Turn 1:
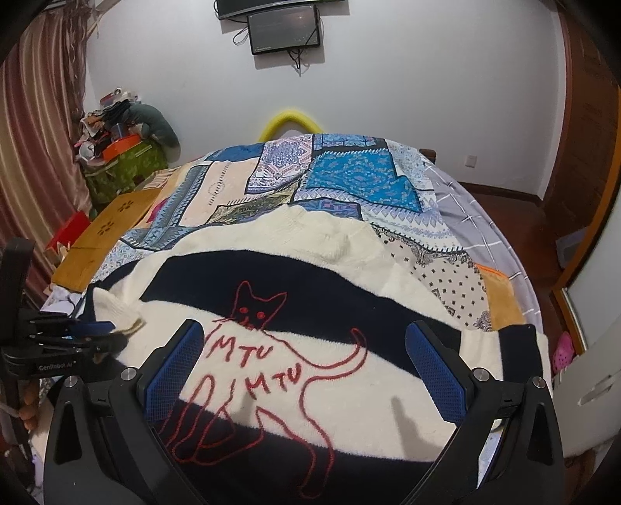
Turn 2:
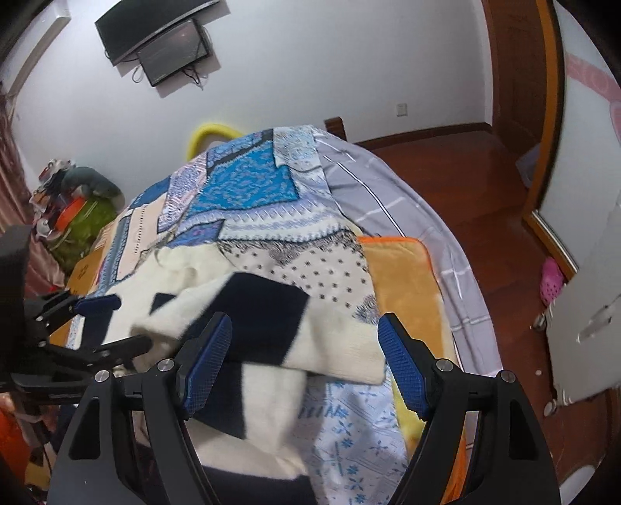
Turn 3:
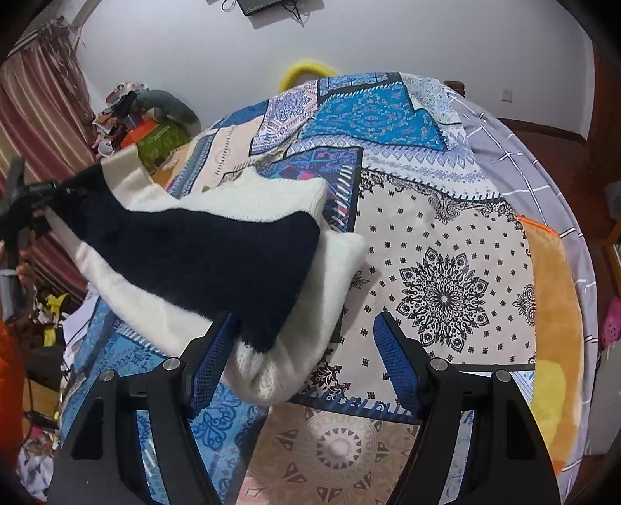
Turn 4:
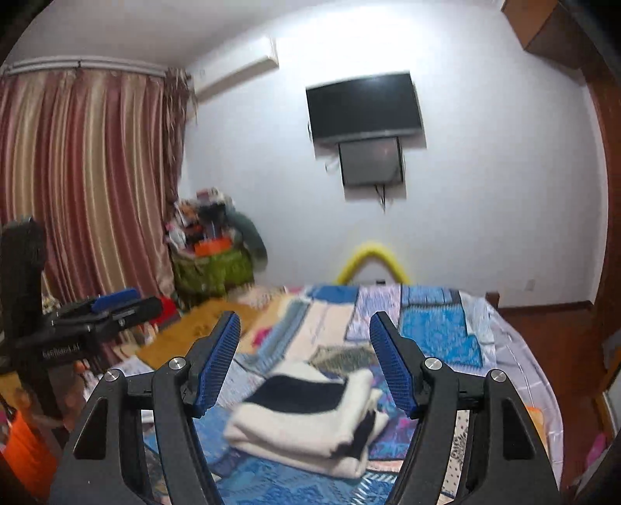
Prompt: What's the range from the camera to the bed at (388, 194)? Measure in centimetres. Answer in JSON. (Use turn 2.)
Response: {"estimate_cm": 41.7}

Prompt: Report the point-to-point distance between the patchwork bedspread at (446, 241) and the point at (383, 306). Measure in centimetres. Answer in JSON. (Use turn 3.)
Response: {"estimate_cm": 10.6}

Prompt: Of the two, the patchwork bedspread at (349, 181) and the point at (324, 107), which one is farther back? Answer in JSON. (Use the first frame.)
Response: {"estimate": "point at (324, 107)"}

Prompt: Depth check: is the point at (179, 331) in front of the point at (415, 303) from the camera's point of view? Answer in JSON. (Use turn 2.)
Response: {"estimate": true}

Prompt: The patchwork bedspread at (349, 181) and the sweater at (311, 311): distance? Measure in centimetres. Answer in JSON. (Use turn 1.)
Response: {"estimate_cm": 38.0}

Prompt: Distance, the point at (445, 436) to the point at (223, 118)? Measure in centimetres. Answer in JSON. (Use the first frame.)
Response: {"estimate_cm": 176.5}

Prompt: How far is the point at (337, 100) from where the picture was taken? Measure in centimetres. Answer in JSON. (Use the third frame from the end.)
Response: {"estimate_cm": 126.5}

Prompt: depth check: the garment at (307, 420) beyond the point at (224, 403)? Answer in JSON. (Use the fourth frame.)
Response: {"estimate": false}

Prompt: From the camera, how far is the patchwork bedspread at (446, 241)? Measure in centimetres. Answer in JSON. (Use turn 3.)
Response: {"estimate_cm": 22.7}

